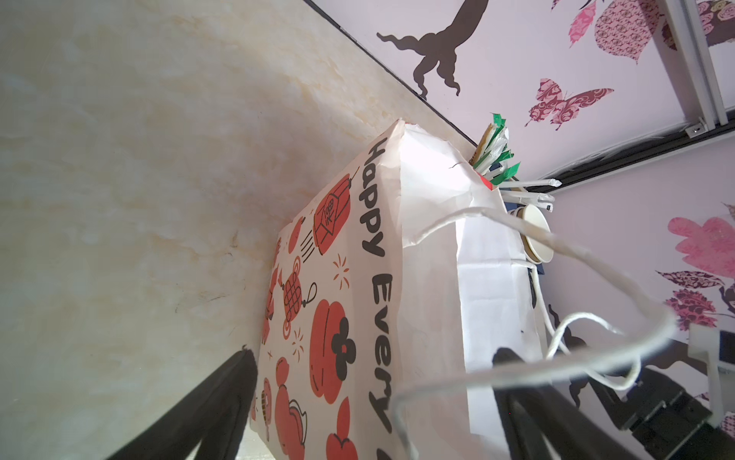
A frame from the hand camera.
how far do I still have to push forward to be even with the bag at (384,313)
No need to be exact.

3 cm.

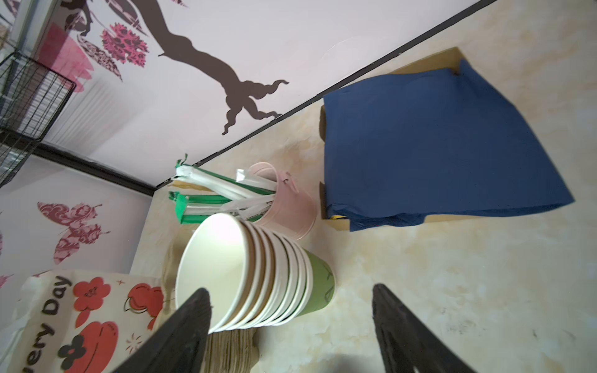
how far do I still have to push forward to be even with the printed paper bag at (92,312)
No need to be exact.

12 cm.

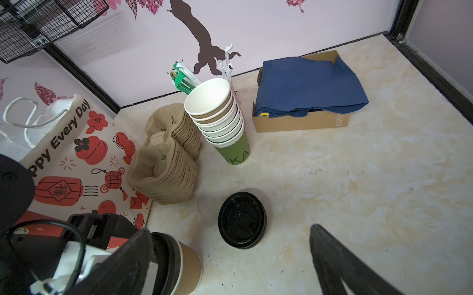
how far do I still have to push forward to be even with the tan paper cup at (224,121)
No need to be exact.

21 cm.

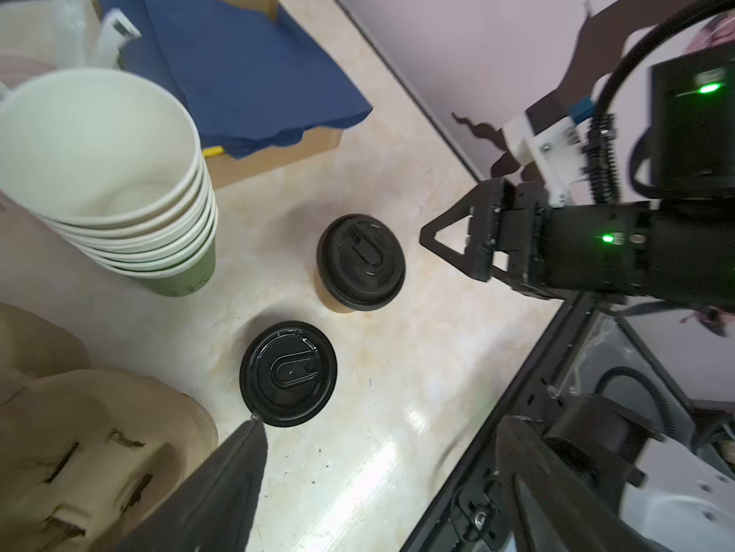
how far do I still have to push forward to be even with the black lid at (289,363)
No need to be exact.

17 cm.

